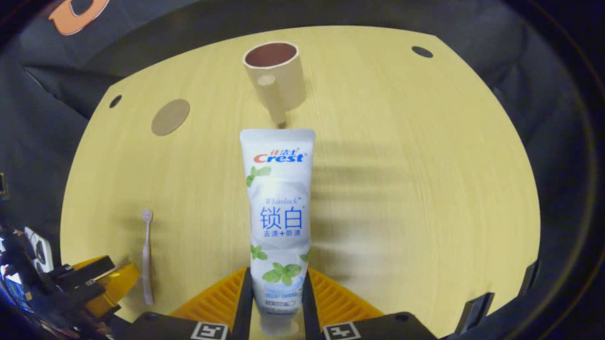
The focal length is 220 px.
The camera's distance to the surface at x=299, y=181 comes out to 4.8 inches.
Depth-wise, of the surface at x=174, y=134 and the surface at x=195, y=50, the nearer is the surface at x=174, y=134.
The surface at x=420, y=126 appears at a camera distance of 12.8 inches.
